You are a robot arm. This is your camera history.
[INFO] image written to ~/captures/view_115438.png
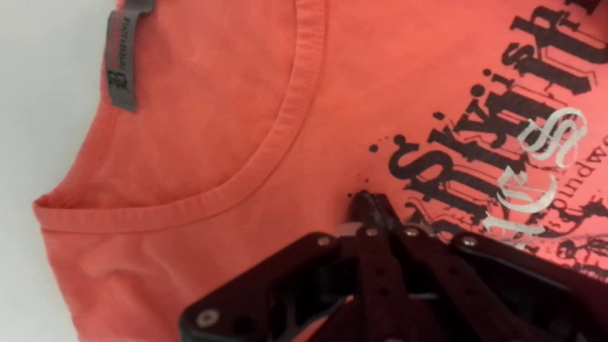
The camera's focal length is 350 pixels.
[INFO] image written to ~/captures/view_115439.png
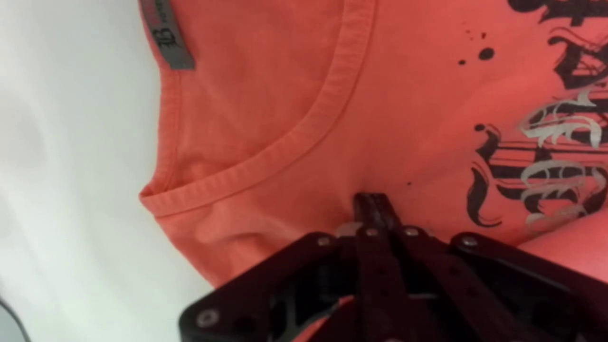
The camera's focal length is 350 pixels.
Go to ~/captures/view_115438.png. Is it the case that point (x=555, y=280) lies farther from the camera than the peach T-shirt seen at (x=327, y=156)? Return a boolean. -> False
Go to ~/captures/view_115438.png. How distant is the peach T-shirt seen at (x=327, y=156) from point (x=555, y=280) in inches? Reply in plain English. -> Point (x=555, y=280) and the peach T-shirt seen at (x=327, y=156) sit about 4.0 in from each other.
